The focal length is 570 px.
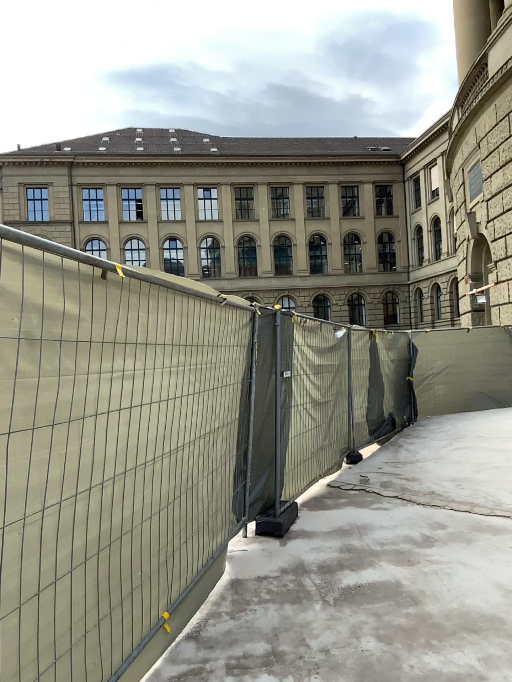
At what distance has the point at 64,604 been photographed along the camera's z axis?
7.02ft

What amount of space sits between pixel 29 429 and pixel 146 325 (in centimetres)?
94

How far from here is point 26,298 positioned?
1.92 m

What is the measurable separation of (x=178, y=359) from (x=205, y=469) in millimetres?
997

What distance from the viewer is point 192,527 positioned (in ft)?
11.8

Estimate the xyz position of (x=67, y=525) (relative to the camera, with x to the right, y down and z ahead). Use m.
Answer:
(-0.72, 0.70, 2.14)

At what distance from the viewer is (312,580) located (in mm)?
3840

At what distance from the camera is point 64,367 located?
2100mm

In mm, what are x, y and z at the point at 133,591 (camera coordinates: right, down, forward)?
(-597, 1219, 2748)

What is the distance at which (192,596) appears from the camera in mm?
3523

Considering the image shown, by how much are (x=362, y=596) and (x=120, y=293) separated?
8.09ft

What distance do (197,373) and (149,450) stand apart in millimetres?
806

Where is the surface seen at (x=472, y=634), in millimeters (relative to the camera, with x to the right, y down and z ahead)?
(1163, 1599, 3084)

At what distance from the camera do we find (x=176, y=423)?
3219mm

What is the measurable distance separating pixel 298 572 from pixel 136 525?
5.51ft

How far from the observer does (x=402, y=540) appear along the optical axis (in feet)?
15.1

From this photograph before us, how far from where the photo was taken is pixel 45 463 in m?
2.00
